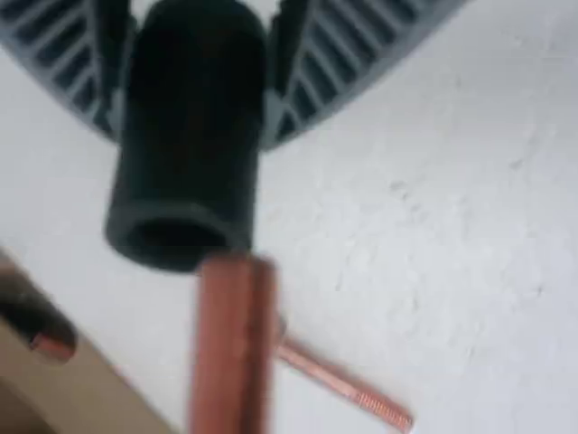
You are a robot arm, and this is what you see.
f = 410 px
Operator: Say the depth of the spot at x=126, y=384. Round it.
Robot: ~22 cm
